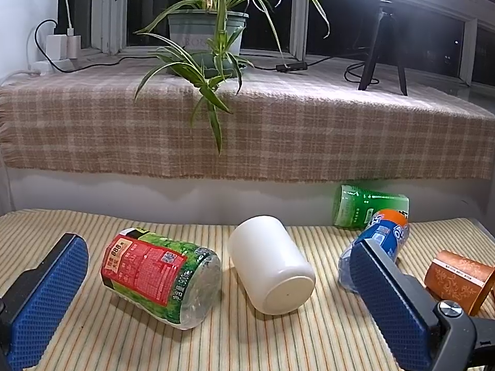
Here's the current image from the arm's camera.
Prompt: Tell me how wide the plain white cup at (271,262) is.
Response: 68 millimeters

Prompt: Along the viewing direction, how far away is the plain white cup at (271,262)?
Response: 291 millimeters

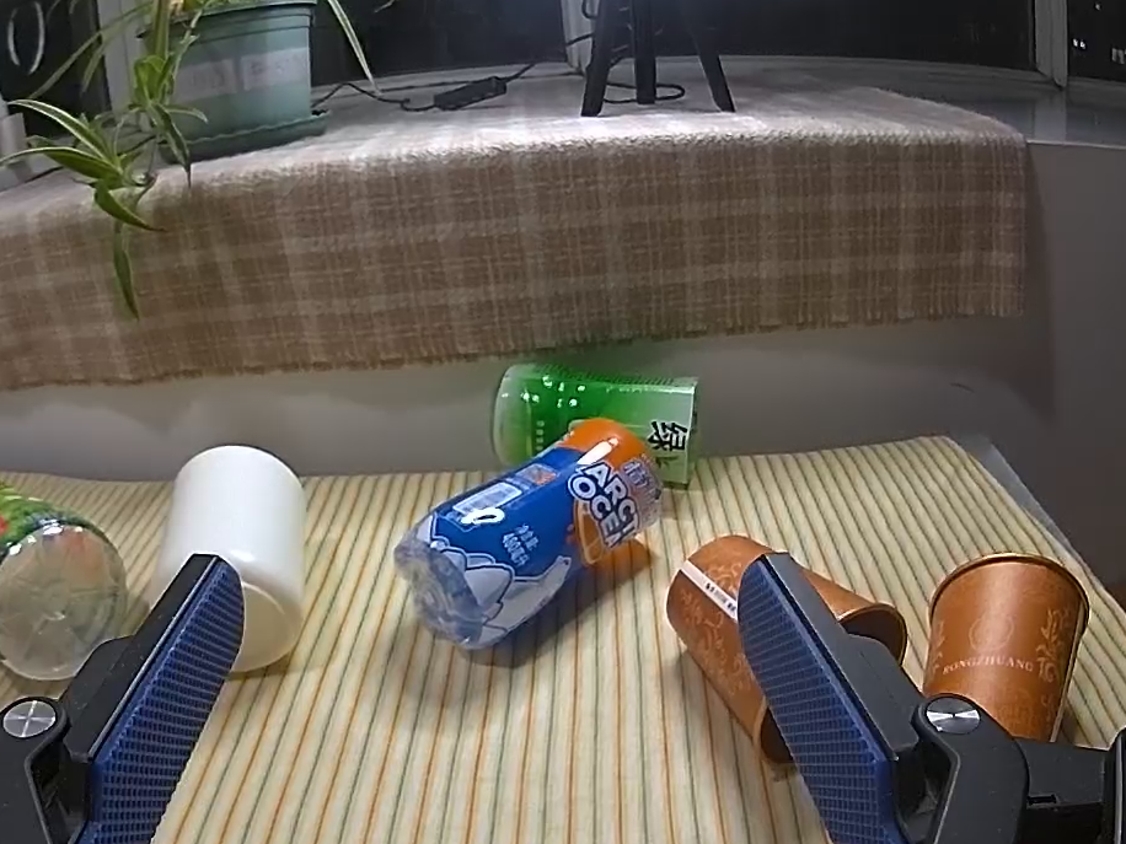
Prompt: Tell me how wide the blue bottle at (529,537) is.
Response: 60 millimeters

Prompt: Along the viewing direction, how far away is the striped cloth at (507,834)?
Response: 234 millimeters

